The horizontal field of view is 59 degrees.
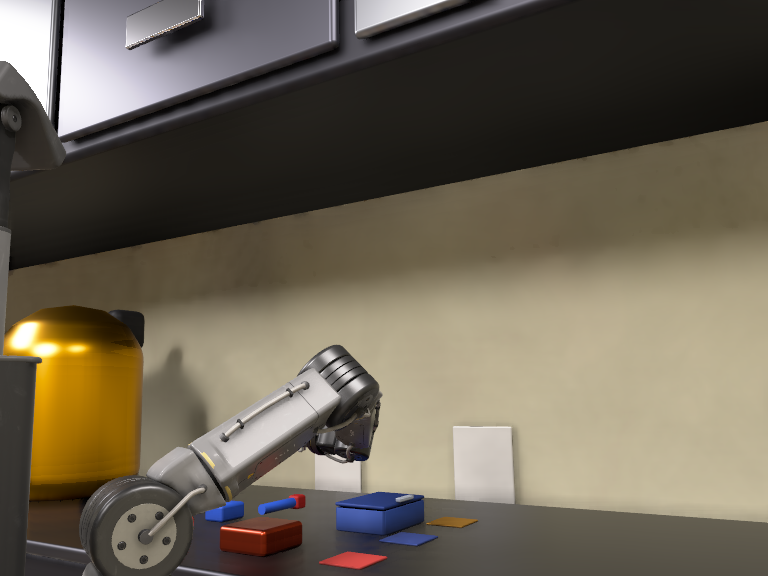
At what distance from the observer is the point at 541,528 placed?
1.481 metres

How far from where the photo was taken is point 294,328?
232.5 centimetres

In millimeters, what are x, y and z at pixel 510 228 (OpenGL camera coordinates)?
(362, 170, -1946)

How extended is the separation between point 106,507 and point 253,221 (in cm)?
169.3

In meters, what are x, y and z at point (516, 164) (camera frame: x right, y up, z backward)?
(0.357, 0.333, -1.832)

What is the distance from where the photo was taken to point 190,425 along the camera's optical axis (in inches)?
99.81

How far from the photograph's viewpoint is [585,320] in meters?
1.801

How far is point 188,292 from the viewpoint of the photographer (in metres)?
2.626

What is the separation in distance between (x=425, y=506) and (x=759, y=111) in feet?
4.077

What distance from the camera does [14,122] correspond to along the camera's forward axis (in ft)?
2.883

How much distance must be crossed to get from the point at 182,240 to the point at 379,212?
3.020 ft

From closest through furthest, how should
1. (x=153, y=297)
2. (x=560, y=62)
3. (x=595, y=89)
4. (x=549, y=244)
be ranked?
(x=560, y=62) → (x=595, y=89) → (x=549, y=244) → (x=153, y=297)

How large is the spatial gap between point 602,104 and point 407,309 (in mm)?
882

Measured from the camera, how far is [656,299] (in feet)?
5.618

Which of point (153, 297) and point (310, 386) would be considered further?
point (153, 297)

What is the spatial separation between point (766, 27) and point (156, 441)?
2.359m

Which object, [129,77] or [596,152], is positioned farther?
[596,152]

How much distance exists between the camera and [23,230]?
2.441 metres

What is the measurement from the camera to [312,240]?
2328mm

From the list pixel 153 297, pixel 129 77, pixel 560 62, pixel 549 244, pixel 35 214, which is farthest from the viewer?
pixel 153 297

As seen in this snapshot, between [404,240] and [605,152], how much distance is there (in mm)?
664

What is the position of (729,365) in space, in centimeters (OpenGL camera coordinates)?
(81.8, -18.3, -160.8)
